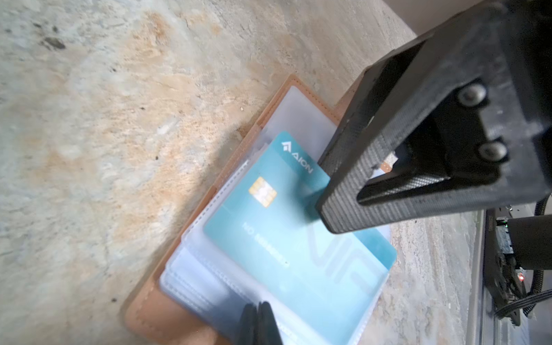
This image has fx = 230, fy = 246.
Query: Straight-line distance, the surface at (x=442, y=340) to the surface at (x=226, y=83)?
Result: My estimate is 255 millimeters.
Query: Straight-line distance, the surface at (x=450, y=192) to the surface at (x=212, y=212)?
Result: My estimate is 91 millimeters.
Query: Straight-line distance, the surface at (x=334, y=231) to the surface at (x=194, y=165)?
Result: My estimate is 67 millimeters.
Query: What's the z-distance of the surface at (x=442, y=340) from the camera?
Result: It's about 201 millimeters away.
